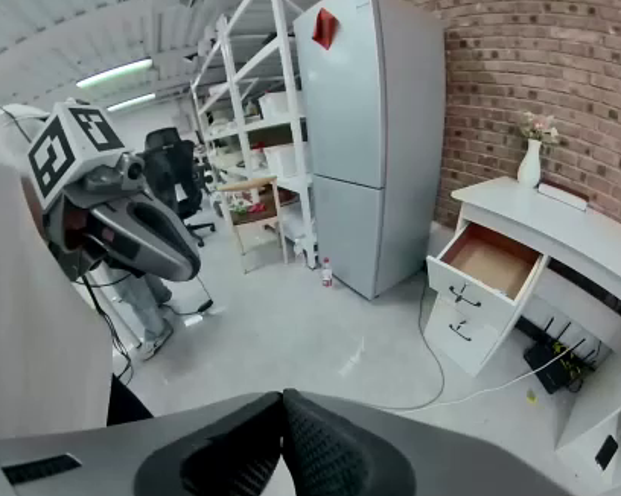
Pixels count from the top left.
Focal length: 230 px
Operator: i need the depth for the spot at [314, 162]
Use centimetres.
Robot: Around 138.1 cm.
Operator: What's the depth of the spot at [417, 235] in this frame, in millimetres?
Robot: Around 1450 mm.
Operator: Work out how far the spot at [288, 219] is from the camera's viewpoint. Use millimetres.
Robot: Around 1876 mm.
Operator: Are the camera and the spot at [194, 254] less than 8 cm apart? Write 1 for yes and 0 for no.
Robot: 0
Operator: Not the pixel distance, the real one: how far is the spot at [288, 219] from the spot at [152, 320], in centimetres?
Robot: Around 126.0 cm.
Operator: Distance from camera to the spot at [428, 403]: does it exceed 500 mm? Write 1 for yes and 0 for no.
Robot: 1
